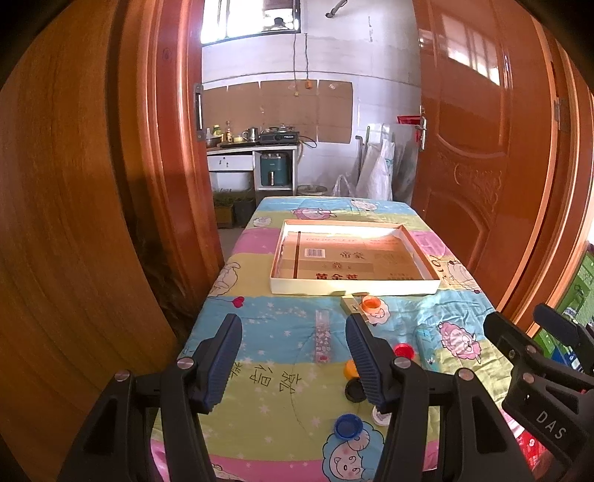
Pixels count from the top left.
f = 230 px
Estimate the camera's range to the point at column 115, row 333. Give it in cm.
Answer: Its depth is about 17.0 cm.
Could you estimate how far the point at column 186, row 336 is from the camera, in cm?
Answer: The depth is 31.3 cm.
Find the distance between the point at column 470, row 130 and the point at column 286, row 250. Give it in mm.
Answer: Estimated: 832 mm.
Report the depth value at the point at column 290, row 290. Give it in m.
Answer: Looks like 0.368 m.
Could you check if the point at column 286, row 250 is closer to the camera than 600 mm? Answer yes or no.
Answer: Yes
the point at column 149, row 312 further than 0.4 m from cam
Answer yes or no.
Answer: No
